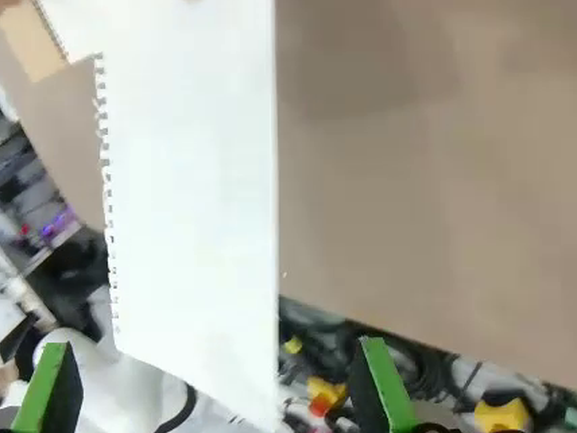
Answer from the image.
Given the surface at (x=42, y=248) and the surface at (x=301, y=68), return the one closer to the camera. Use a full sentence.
The surface at (x=42, y=248) and the surface at (x=301, y=68) differ in depth, and the closer of them is the surface at (x=301, y=68).
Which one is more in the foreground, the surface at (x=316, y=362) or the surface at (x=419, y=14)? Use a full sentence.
Comparing the surface at (x=316, y=362) with the surface at (x=419, y=14), the nearer to the camera is the surface at (x=419, y=14).
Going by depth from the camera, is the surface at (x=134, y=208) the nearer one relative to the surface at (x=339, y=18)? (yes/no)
Yes
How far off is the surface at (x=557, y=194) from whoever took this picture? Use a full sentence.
The surface at (x=557, y=194) appears at a camera distance of 29.6 centimetres.
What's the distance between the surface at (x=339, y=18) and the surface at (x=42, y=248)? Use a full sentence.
The surface at (x=339, y=18) and the surface at (x=42, y=248) sit about 255.6 centimetres from each other.
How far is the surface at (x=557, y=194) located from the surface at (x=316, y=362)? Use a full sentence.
Measured point to point, the surface at (x=557, y=194) and the surface at (x=316, y=362) are 72.4 centimetres apart.
